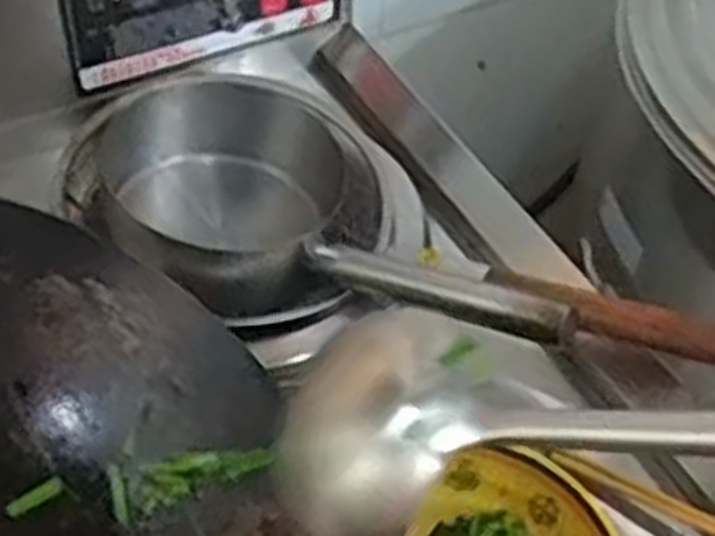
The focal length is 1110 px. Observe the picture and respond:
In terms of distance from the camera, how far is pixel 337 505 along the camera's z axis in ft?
1.60

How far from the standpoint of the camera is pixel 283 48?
103.8 centimetres

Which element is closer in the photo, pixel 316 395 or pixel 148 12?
pixel 316 395

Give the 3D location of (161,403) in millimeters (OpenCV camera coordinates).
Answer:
(-114, 80, 660)

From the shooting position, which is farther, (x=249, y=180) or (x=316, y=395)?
(x=249, y=180)

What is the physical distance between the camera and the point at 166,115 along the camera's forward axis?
2.858ft

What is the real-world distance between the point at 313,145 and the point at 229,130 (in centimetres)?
7.7

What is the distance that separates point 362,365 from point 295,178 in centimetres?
42.3

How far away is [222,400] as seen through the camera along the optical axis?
2.150 ft

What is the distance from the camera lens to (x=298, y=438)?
0.54m

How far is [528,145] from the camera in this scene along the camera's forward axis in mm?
1320

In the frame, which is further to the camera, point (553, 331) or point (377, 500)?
point (553, 331)

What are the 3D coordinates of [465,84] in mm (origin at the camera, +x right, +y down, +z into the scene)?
(123, -207, 1257)

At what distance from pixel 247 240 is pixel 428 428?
1.425 ft

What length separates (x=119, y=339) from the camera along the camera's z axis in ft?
2.19

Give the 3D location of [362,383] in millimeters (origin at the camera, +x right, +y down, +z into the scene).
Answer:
(2, 55, 527)

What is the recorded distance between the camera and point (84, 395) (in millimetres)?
662

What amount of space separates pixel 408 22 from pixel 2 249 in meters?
0.63

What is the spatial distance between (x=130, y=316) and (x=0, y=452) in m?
0.11

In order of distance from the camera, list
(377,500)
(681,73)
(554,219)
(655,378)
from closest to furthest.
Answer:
1. (377,500)
2. (655,378)
3. (681,73)
4. (554,219)

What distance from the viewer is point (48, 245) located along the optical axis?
666 mm

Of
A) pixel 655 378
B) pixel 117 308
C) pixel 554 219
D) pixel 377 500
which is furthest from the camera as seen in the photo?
pixel 554 219

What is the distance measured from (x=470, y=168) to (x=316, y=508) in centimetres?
51.1
